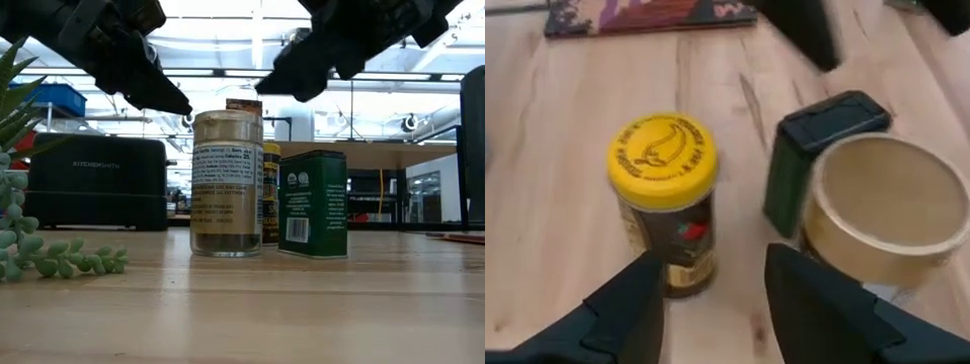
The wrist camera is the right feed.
What distance is there between the yellow-lidded jar at pixel (663, 197) and the spot at (542, 71)?

That's roughly 0.28m.

What's the depth of the spot at (748, 51) in this frame?

Roughly 0.41m from the viewpoint.

Work out how far the yellow-lidded jar at pixel (663, 197) is from the camera's viewpoint.

0.17m from the camera.

For this image, is the spot at (510, 70) less than 0.2m away from the camera? Write 1 for yes and 0 for no.

0

What's the distance from my viewpoint to the spot at (895, 284)?

Depth: 0.16m.

Does the gap between the lens and the spot at (694, 268) exceed 0.4m? Write 1 for yes and 0 for no.

0

What is the distance between the camera and the spot at (542, 71)?

Close to 0.39m.

